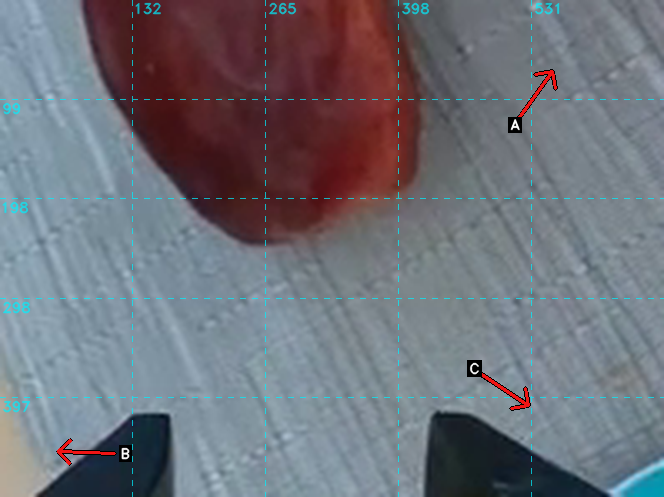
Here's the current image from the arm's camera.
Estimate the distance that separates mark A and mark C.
About 2.8 inches
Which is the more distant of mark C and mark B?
Mark B
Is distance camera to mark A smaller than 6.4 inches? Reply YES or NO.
NO
